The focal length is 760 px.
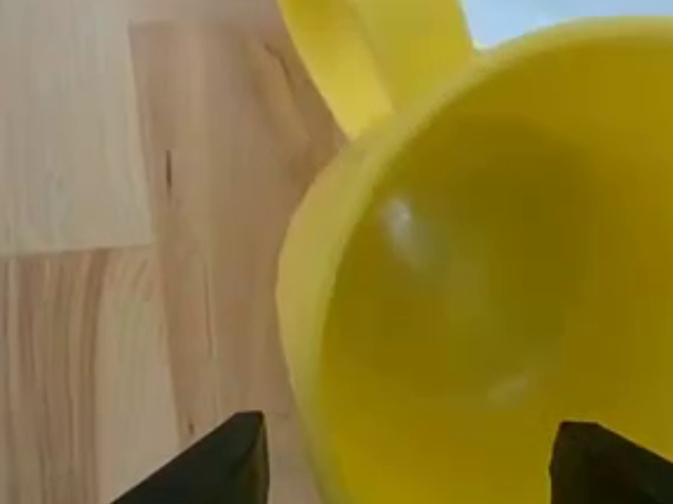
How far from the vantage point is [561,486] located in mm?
99

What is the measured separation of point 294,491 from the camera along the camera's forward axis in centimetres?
19.1

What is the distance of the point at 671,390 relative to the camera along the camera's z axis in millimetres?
145

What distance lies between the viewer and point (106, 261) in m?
0.185

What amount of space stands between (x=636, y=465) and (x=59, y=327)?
0.463ft

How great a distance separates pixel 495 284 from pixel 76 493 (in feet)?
0.372

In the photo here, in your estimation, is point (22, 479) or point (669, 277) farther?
point (22, 479)

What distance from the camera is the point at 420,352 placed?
17.4 cm

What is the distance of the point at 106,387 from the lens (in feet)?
0.606

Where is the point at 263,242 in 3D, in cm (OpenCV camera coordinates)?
(-1.8, -0.2, 19.2)

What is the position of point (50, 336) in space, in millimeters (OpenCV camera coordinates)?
(-69, 21, 183)

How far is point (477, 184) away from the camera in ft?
0.556

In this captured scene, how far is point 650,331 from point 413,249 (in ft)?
0.177

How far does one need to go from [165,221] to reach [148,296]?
1.9cm

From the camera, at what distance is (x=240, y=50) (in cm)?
19.3

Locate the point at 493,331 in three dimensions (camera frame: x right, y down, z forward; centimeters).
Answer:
(3.6, 1.9, 17.4)

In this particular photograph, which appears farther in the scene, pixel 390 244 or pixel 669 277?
pixel 390 244

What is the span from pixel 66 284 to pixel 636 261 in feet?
0.426

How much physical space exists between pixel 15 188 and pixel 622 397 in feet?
0.476

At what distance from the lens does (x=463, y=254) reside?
0.175 m
